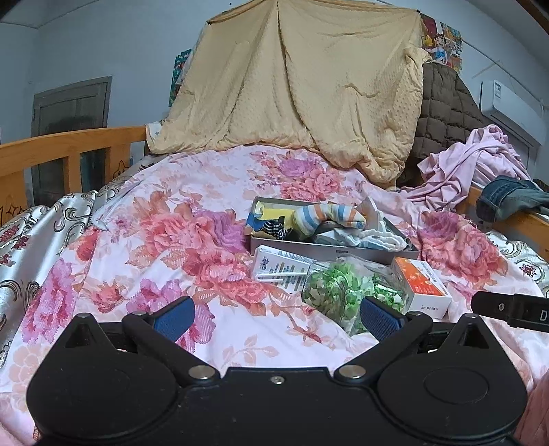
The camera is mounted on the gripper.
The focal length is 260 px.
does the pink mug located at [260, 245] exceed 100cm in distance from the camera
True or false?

This image doesn't seem to have a pink mug in it.

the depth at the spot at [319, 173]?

About 88.9cm.

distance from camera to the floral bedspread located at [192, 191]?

55.4cm or so.

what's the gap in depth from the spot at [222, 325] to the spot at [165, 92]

Roughly 100.4cm.

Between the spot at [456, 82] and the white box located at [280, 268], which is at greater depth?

The spot at [456, 82], by depth.

